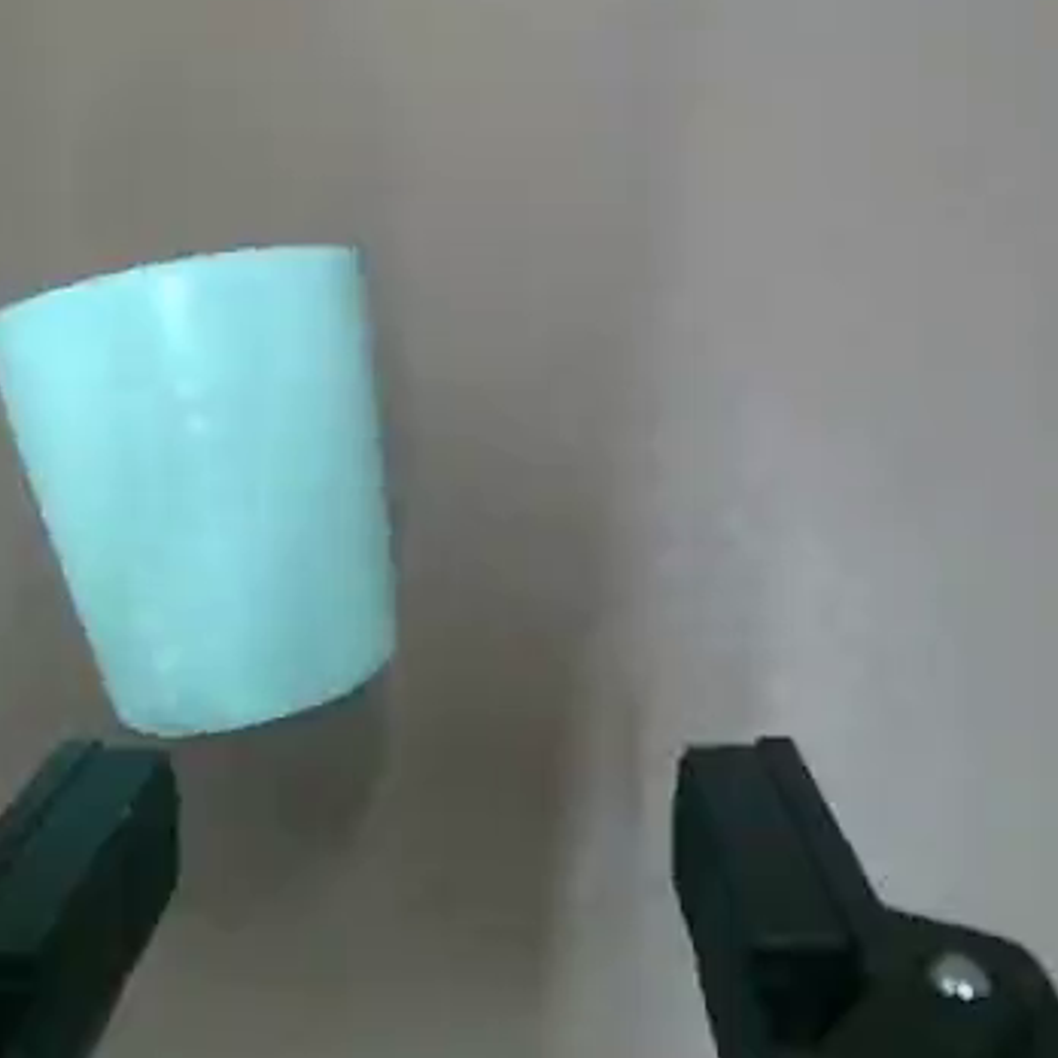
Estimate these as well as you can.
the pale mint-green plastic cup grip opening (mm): 64
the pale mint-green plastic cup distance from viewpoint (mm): 211
